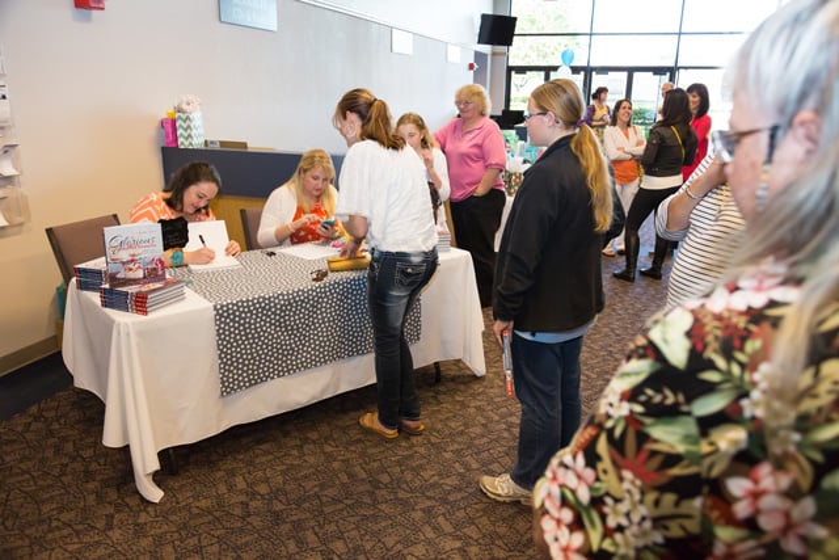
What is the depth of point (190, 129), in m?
3.939
